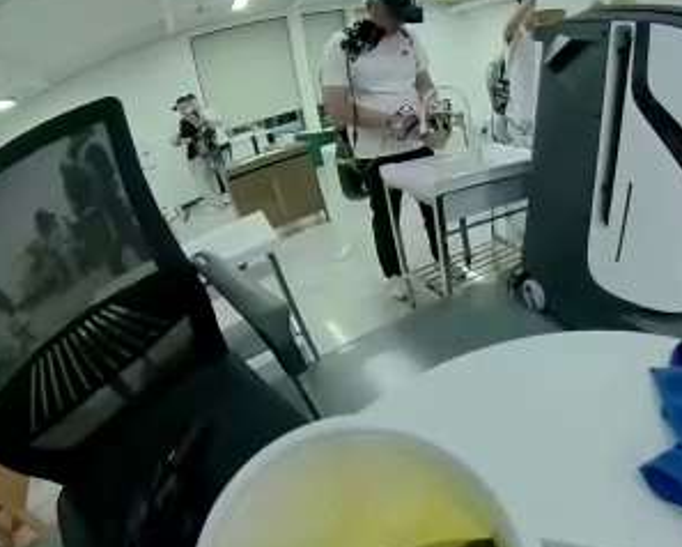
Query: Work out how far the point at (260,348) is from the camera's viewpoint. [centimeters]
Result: approximately 133.1cm
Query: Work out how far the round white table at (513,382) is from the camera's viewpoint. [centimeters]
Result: approximately 21.8cm
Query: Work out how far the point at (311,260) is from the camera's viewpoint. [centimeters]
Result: approximately 279.4cm
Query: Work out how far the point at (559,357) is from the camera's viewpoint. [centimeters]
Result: approximately 22.3cm
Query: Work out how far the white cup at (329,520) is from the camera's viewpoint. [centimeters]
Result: approximately 10.6cm
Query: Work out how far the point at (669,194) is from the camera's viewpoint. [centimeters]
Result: approximately 60.2cm
